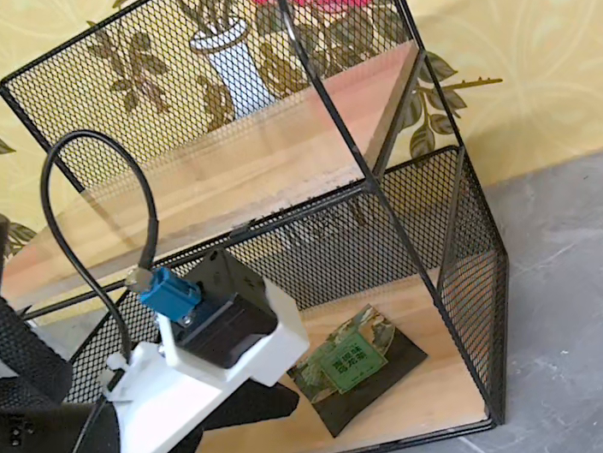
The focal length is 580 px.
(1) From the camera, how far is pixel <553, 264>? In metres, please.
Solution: 0.391 m
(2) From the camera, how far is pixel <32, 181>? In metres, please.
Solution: 0.780 m
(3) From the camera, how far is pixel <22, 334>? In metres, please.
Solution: 0.227 m
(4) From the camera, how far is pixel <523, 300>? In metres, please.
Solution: 0.381 m
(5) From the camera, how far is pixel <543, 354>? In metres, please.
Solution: 0.331 m
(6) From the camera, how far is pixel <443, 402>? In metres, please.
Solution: 0.328 m
